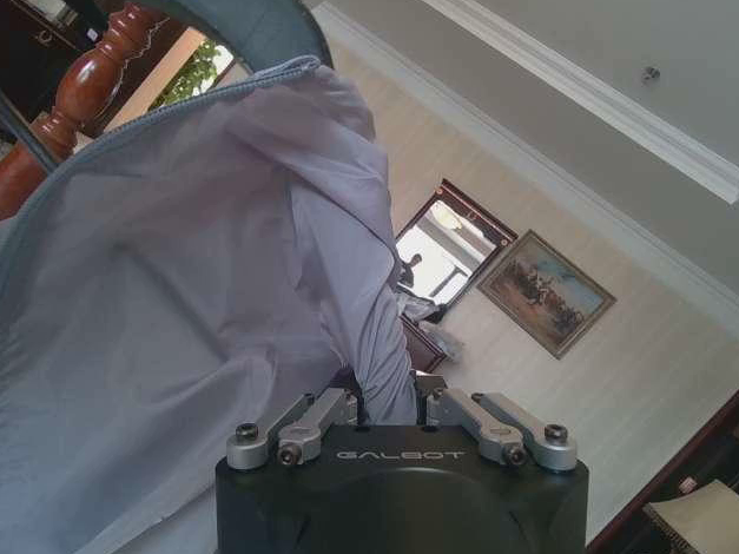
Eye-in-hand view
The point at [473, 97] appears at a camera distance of 368cm.
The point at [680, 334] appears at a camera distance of 330cm.
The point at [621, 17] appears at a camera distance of 213cm.
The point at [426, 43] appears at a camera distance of 348cm.
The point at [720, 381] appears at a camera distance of 321cm.
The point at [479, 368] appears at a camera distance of 359cm.
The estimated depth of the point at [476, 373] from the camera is 358cm.
